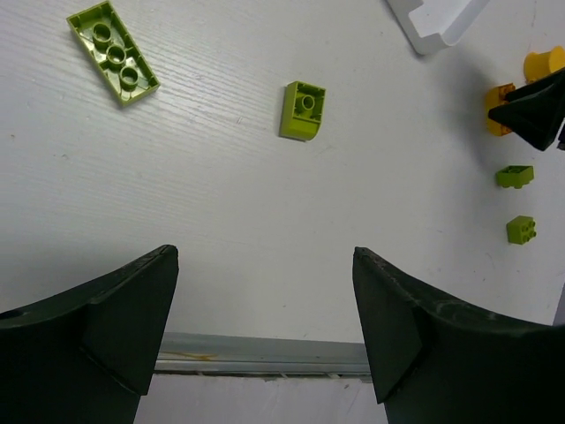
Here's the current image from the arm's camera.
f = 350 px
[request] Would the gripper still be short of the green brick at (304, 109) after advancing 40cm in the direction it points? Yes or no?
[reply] No.
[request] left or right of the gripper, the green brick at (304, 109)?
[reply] right
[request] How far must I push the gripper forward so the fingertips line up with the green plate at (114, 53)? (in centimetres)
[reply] 17.0
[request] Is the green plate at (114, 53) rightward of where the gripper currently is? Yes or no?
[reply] No.
